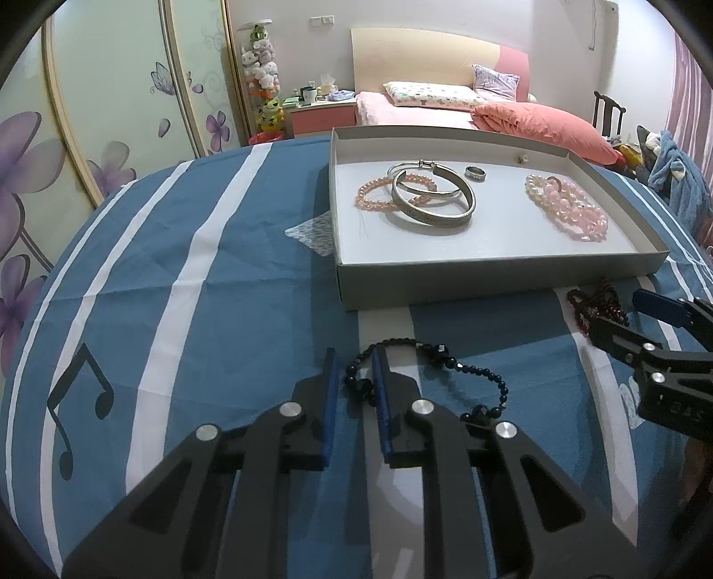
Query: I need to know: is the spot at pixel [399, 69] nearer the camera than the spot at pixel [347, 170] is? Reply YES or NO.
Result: NO
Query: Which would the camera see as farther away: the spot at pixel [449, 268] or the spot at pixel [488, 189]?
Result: The spot at pixel [488, 189]
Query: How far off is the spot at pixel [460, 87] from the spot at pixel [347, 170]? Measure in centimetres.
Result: 206 cm
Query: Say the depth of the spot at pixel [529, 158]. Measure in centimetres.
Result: 27 cm
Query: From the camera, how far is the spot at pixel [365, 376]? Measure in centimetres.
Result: 12 cm
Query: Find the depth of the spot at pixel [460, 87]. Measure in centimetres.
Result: 153 cm
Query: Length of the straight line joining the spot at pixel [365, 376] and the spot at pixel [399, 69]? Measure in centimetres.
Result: 221 cm
